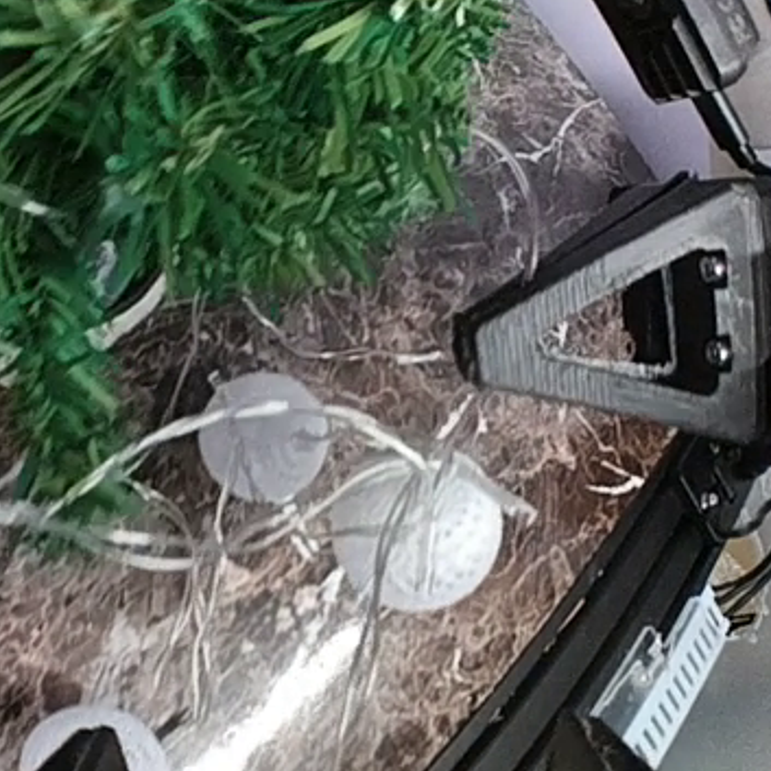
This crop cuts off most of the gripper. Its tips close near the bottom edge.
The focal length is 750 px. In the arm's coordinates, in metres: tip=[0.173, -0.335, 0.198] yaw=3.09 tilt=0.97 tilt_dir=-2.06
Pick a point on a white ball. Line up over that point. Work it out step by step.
White ball: pixel (269, 457)
Where the gripper would land: (66, 709)
Offset right in the image ≈ 0.080 m
Offset up in the image ≈ 0.108 m
Image right, in the arm's axes = (cos(yaw), sin(yaw)) = (cos(3.09), sin(3.09)) = (-0.999, 0.052)
Image up, in the arm's axes = (-sin(yaw), cos(yaw)) = (-0.052, -0.999)
Move = offset right × image right + offset up × image up = 0.080 × (-0.999, 0.052) + 0.108 × (-0.052, -0.999) = (-0.086, -0.104) m
Target = tip + move = (0.173, -0.335) + (-0.086, -0.104) = (0.087, -0.439) m
Distance to move = √((-0.086)² + (-0.104)²) = 0.135 m
Lined up already (within 0.02 m)? 0.135 ≥ 0.02, so no
